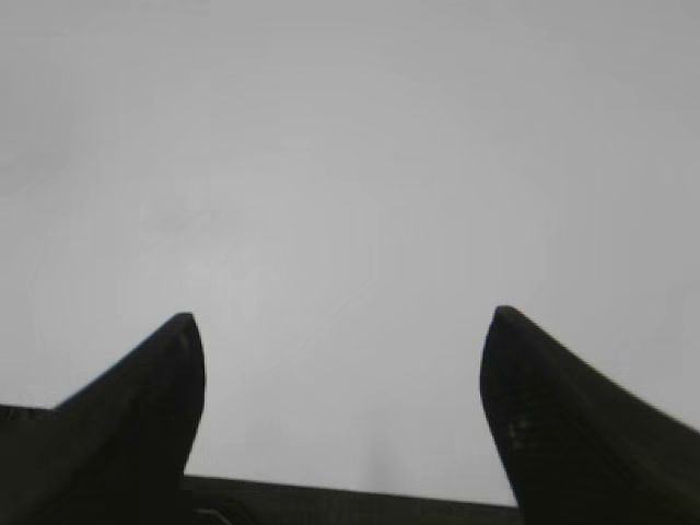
<question>depth from camera for the spot at column 363, row 406
Roughly is fine. Tell me briefly.</question>
<answer>Roughly 28 centimetres from the viewpoint.</answer>
<question>Report the depth value at the spot at column 602, row 71. Roughly is fine. Tell me briefly.</question>
<answer>About 35 centimetres from the camera.</answer>
<question>Order the spot at column 305, row 117 and the spot at column 176, row 410 by distance to the camera: which is closest? Tell me briefly.</question>
<answer>the spot at column 176, row 410</answer>
<question>Camera distance of the spot at column 299, row 349? Roughly is fine. Tell me briefly.</question>
<answer>About 29 centimetres.</answer>
<question>Estimate the real-world distance between the spot at column 305, row 117 and the spot at column 363, row 406. Roughly is fine. Tell me briefly.</question>
<answer>18 centimetres</answer>
<question>Compute the depth of the spot at column 567, row 452 in camera coordinates. Roughly is fine. Answer in a sentence.</question>
<answer>That's 8 centimetres.</answer>
<question>If I'm looking through this camera, how far away is the spot at column 168, row 255? Roughly is fine. Tell me briefly.</question>
<answer>About 30 centimetres.</answer>
